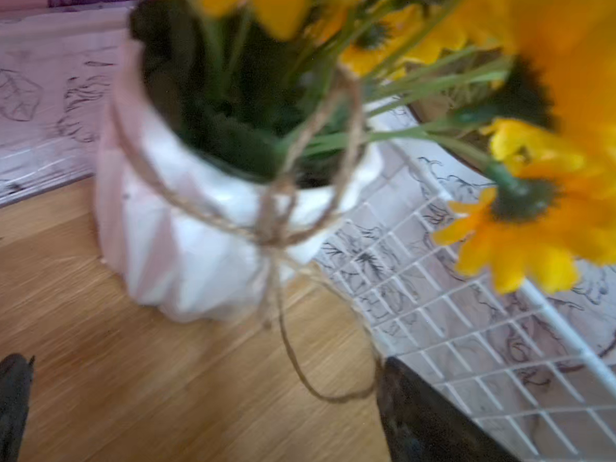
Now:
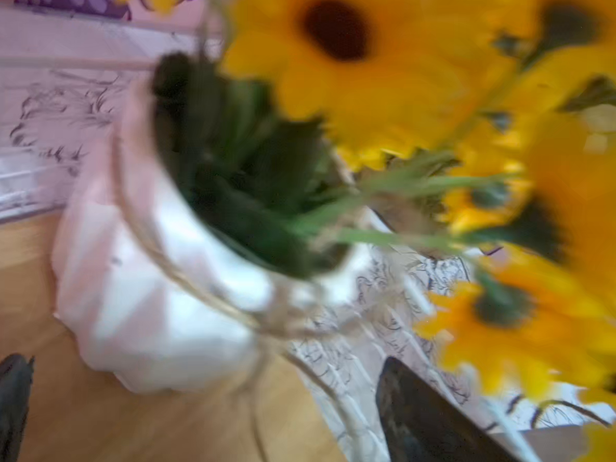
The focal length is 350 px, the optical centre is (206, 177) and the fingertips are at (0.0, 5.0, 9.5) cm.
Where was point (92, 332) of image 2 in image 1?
[129, 270]
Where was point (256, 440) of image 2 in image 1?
[292, 358]
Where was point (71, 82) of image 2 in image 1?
[105, 70]
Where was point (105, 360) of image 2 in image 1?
[146, 295]
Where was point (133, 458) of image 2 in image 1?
[181, 379]
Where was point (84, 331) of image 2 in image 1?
[125, 270]
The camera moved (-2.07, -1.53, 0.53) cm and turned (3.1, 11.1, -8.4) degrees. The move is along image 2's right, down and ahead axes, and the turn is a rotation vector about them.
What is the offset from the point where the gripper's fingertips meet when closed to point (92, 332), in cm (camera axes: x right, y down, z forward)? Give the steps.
In image 1: (129, 270)
Lens distortion: small
With the camera's turn undone = (129, 270) rotated by (-3.1, -11.1, 8.4) degrees = (36, 279)
Shift in x = 36 - 92 = -56 px
Pixels from centre = 36 - 206 = -170 px
Depth = (focal length × move right - pixels from centre × move ahead) / shift = (350 × (-2.07) - (-170) × 0.53) / (-56) = (-724.5 - (-90.1)) / (-56) = -634.4 / (-56) = 11.3 cm
Right of the camera ≈ -3.7 cm
Down from the camera ≈ 4.7 cm
From the fingertips = (right, down, depth) - fingertips = (-3.7, 4.7, 11.3) - (0.0, 5.0, 9.5) = (-3.7, -0.3, 1.8) cm
Would closing now pinch that exact spot? no
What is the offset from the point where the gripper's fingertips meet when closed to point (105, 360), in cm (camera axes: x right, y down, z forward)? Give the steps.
In image 1: (146, 295)
Lens distortion: small
With the camera's turn undone = (146, 295) rotated by (-3.1, -11.1, 8.4) degrees = (51, 308)
Shift in x = 51 - 105 = -54 px
Pixels from centre = 51 - 206 = -155 px
Depth = (focal length × move right - pixels from centre × move ahead) / shift = (350 × (-2.07) - (-155) × 0.53) / (-54) = (-724.5 - (-82.15)) / (-54) = -642.35 / (-54) = 11.9 cm
Right of the camera ≈ -3.4 cm
Down from the camera ≈ 5.8 cm
From the fingertips = (right, down, depth) - fingertips = (-3.4, 5.8, 11.9) - (0.0, 5.0, 9.5) = (-3.4, 0.8, 2.4) cm
Would closing now pinch that exact spot? no
